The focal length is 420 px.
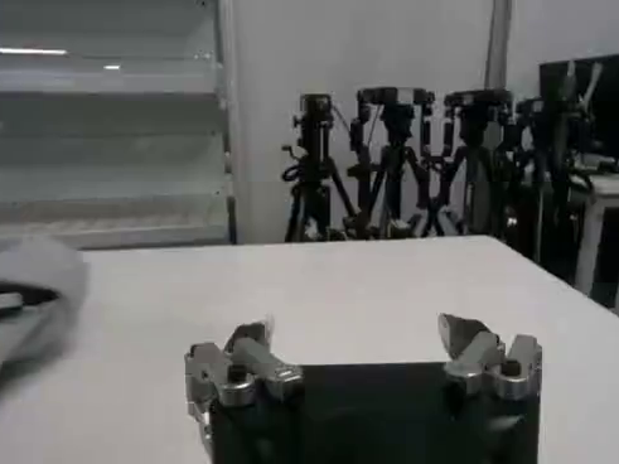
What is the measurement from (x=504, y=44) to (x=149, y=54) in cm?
136.9

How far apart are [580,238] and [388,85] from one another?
36.21 inches

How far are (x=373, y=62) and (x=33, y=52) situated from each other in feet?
3.673

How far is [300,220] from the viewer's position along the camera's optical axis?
4.140ft

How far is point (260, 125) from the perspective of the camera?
5.243 feet

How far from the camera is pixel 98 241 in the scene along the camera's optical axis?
42.64 inches

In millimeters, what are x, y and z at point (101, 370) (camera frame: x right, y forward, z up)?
(-189, 397, -126)

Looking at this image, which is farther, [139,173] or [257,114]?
[257,114]

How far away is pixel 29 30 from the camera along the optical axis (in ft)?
4.272

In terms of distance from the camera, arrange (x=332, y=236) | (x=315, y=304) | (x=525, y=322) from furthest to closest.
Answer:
(x=332, y=236) → (x=315, y=304) → (x=525, y=322)

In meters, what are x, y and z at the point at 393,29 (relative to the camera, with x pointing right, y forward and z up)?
(0.333, 1.618, 0.791)

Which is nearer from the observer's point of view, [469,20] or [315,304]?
[315,304]

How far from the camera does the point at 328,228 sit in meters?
1.172

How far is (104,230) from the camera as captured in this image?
1099 millimetres

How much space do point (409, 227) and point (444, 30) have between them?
86.9 centimetres

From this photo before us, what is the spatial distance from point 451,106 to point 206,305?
3.888 ft

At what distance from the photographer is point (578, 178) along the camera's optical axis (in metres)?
1.211

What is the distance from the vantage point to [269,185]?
163.6 centimetres

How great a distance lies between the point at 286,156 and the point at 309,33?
0.463 metres

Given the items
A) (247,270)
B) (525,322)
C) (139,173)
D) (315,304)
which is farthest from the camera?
(139,173)

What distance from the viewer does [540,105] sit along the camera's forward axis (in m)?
1.316

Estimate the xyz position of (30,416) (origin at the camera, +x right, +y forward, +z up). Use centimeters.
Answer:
(-21.5, 34.2, -14.4)

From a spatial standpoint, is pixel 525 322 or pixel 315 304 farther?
pixel 315 304
